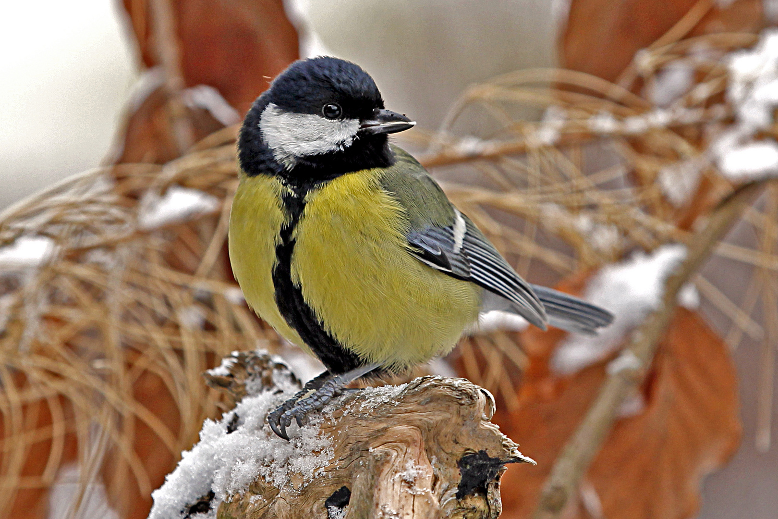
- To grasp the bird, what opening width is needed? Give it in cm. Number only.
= 4.9
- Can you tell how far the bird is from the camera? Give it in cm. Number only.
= 22.7
